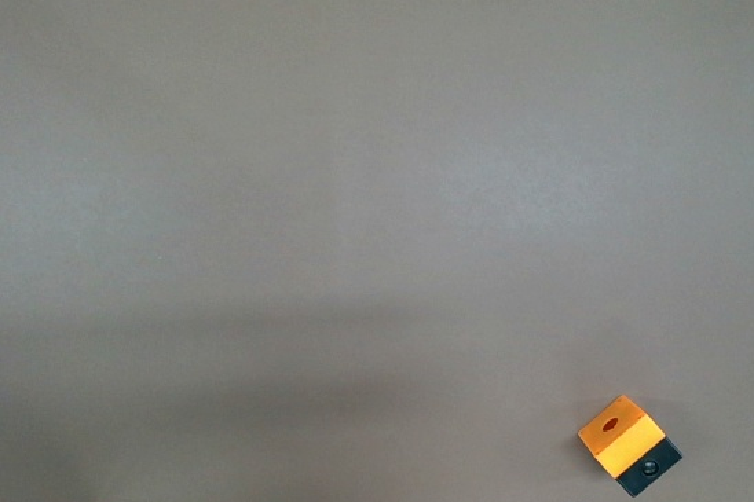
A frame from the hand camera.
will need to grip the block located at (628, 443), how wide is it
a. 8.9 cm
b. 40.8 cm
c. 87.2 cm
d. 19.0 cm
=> a
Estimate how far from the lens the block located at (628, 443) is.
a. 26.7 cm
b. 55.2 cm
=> b
